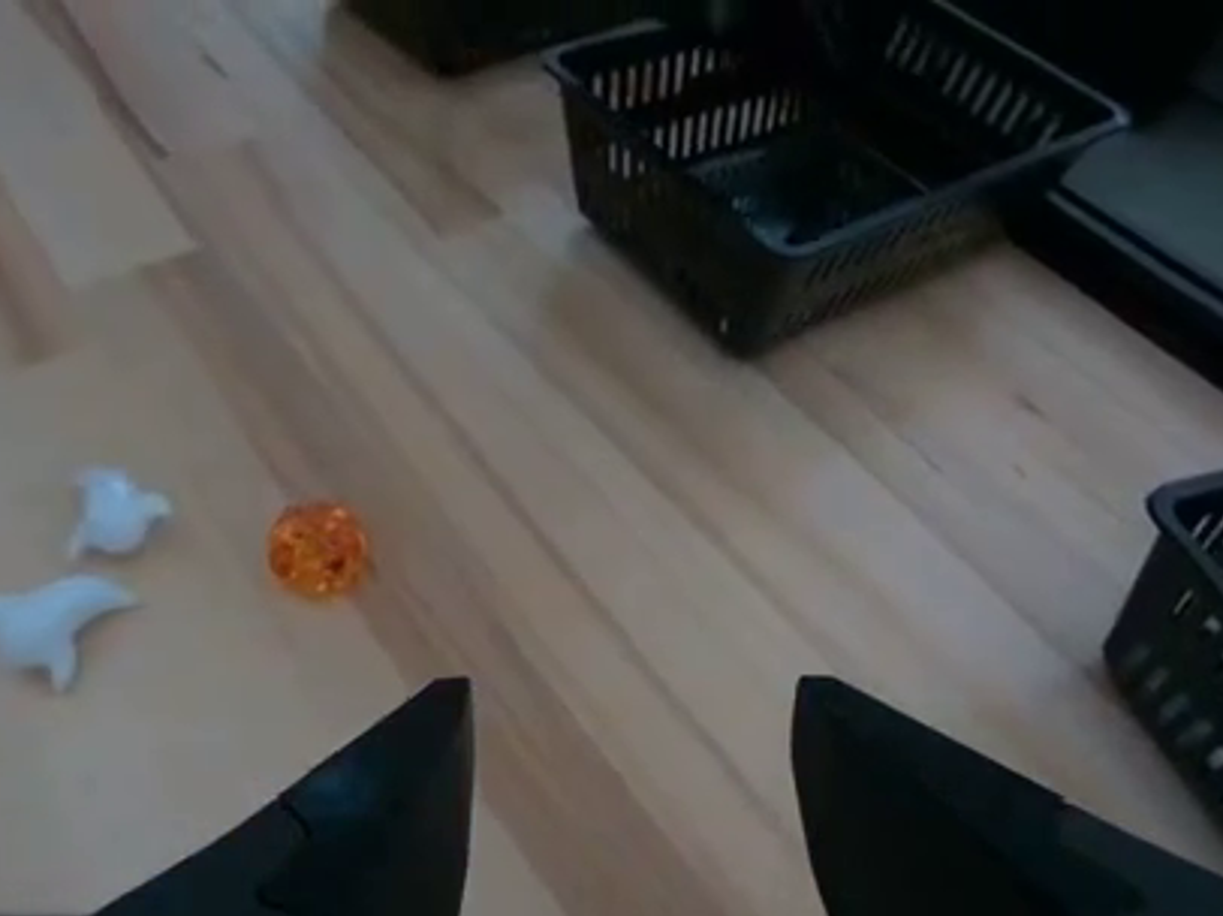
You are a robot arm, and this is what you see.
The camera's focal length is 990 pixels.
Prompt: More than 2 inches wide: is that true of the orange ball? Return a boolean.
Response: false

